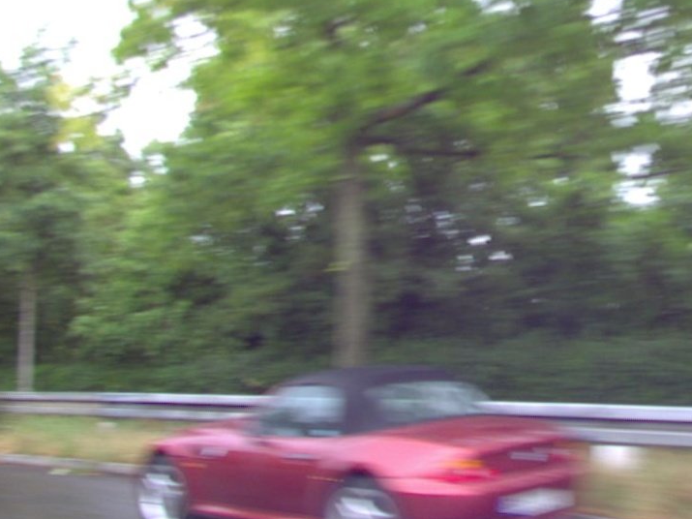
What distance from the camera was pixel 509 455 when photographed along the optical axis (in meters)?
6.02

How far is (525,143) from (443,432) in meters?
4.67

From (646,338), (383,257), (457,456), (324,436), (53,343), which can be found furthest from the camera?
(53,343)

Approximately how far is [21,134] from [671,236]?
9719 mm

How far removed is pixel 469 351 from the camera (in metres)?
14.0

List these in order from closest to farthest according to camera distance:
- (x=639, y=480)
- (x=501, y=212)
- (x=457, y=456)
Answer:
(x=457, y=456), (x=639, y=480), (x=501, y=212)

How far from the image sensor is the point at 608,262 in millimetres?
12466

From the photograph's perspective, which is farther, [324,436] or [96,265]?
[96,265]

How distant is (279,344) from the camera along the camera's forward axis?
1954cm

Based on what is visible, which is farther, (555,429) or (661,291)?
(661,291)

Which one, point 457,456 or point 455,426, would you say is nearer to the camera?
point 457,456

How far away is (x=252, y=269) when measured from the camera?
742 inches

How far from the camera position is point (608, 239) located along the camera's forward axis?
12.6 m

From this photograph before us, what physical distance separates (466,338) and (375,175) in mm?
4315

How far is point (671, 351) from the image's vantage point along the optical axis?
11369 mm

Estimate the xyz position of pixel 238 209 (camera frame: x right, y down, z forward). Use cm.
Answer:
(-127, -59, 1261)

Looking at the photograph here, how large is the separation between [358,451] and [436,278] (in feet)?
27.6

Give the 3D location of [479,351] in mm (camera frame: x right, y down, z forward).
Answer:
(1945, 1282, 13802)

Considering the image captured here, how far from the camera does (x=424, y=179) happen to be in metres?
16.7

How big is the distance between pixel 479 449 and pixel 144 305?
1527 cm

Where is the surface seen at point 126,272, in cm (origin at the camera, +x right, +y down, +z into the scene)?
(-430, 29, 2066)

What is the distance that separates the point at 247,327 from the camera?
17.3 m

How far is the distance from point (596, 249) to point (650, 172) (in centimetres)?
221
